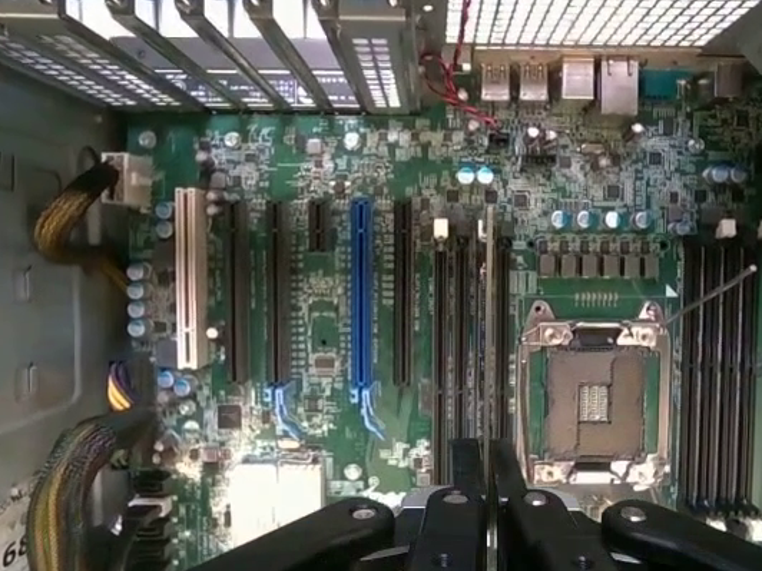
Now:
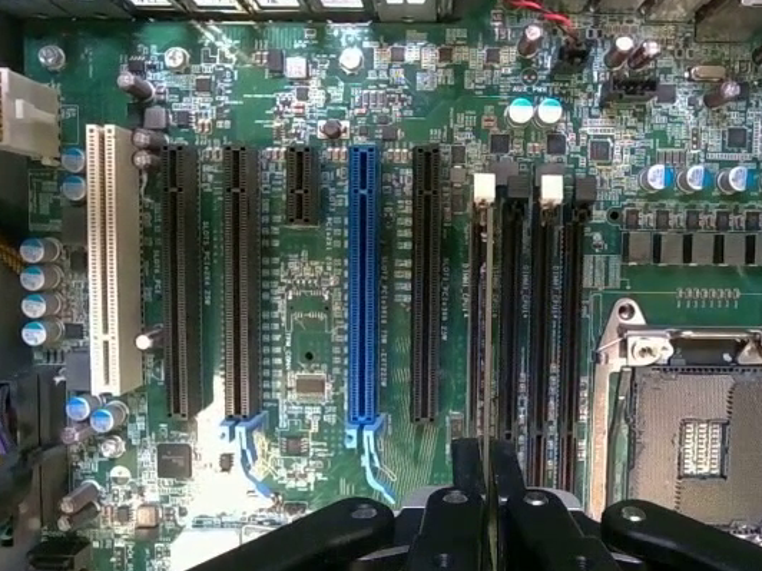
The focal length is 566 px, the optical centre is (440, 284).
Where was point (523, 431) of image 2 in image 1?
[471, 392]
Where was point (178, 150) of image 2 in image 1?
[236, 204]
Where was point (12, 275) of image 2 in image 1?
[116, 289]
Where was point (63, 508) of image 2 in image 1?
[156, 448]
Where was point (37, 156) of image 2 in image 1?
[137, 207]
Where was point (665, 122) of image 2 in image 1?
[564, 181]
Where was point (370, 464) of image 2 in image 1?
[367, 414]
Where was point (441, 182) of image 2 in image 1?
[413, 222]
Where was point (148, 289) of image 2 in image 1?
[212, 298]
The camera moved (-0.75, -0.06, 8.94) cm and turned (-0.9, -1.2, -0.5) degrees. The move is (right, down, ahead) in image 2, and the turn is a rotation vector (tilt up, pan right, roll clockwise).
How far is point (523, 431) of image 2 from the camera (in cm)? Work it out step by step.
Match in image 1: (471, 392)
Lens distortion: small
With the camera's turn undone = (471, 392) rotated by (0.9, 1.2, 0.5) degrees = (482, 383)
Disparity in y = 383 - 431 = -48 px
Pixels from centre = 383 - 284 = 99 px
Depth = (focal length * move down - pixels from centre * move ahead) / disparity = (566 * (-0.06) - 99 * 8.94) / (-48) = (-33.96 - 885.06) / (-48) = -919.02 / (-48) = 19.1 cm
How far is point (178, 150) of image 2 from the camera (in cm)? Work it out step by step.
Match in image 1: (236, 204)
Lens distortion: small
With the camera's turn undone = (236, 204) rotated by (0.9, 1.2, 0.5) degrees = (250, 194)
Disparity in x = 250 - 178 = 72 px
Pixels from centre = 250 - 440 = -190 px
Depth = (focal length * move right - pixels from centre * move ahead) / disparity = (566 * (-0.75) - (-190) * 8.94) / 72 = (-424.5 - (-1698.6)) / 72 = 1274.1 / 72 = 17.7 cm
